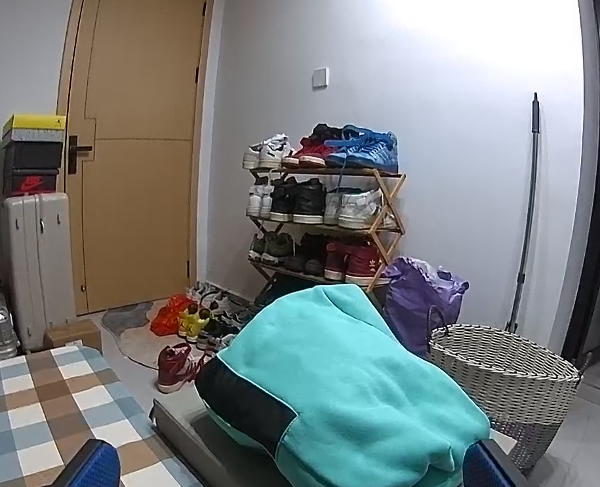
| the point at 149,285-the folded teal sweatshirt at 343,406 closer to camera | The folded teal sweatshirt at 343,406 |
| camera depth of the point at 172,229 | 7.2 feet |
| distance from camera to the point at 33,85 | 4.9 feet |
